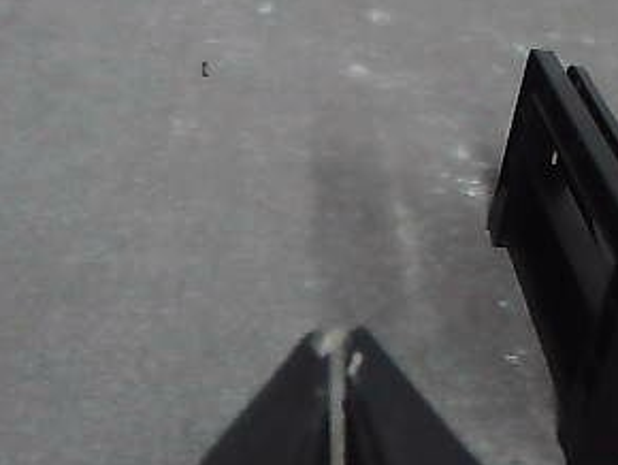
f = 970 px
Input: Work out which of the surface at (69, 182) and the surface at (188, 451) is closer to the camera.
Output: The surface at (188, 451) is nearer the lens.
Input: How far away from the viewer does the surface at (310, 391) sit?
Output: The surface at (310, 391) sits about 10.6 cm away.
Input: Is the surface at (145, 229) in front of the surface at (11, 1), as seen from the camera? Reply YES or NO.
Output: YES
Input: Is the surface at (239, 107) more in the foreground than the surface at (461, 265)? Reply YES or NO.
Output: NO
